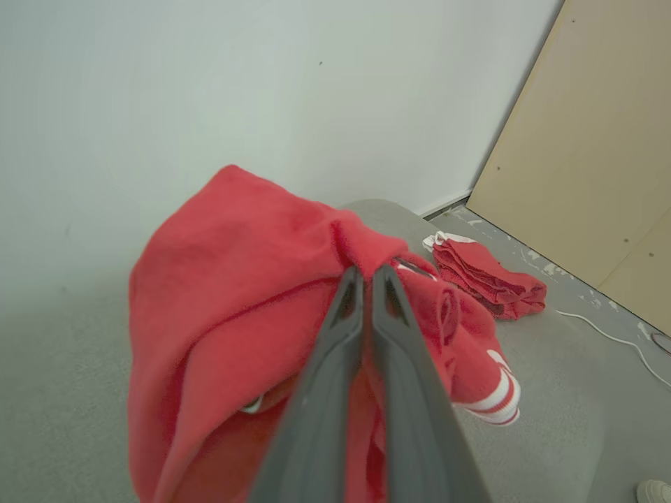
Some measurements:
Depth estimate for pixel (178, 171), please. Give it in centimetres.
51.3 centimetres
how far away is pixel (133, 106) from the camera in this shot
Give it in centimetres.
43.0 centimetres
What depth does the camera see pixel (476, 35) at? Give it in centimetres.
80.3 centimetres
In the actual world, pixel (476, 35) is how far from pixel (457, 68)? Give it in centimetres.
8.2 centimetres
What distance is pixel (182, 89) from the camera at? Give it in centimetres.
45.9 centimetres
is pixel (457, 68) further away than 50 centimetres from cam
yes
